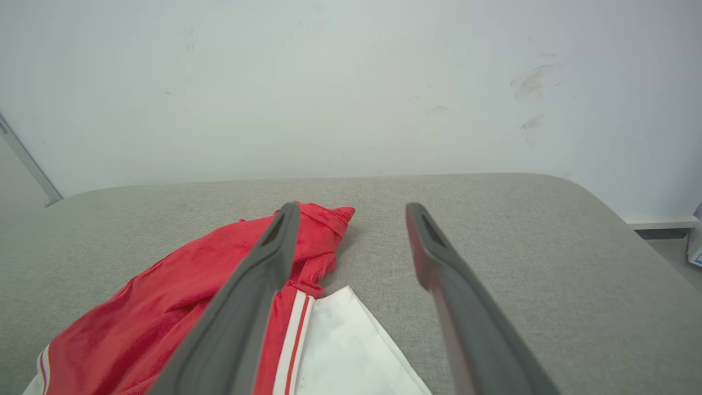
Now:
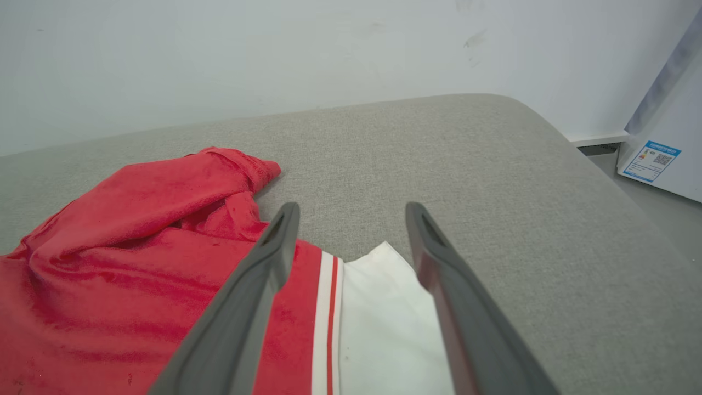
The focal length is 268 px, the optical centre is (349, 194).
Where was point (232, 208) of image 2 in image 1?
[325, 261]
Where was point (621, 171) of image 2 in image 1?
[692, 259]
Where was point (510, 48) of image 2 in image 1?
[567, 132]
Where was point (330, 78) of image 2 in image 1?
[394, 148]
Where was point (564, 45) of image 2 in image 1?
[622, 132]
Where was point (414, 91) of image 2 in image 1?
[471, 165]
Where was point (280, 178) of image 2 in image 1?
[359, 238]
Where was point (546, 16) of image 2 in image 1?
[603, 106]
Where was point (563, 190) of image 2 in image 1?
[629, 279]
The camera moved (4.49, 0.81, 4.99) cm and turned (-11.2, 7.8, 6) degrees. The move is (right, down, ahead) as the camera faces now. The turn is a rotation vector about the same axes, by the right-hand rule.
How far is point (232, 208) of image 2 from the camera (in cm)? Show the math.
Same point in image 1: (325, 261)
Lens distortion: small
With the camera's turn undone = (325, 261) rotated by (11.2, -7.8, -6) degrees = (293, 212)
Disparity in x = 293 − 232 = 61 px
Pixels from centre = 293 − 349 = -56 px
Depth = (focal length × move right − pixels from centre × move ahead) ÷ disparity = (268 × 4.49 − (-56) × 4.99) ÷ 61 = (1203.32 − (-279.44)) ÷ 61 = 1482.76 ÷ 61 = 24.3 cm
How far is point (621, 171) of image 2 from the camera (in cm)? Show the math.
Same point in image 1: (692, 259)
Lens distortion: too large to triangulate
Estimated depth ≈ 69.9 cm
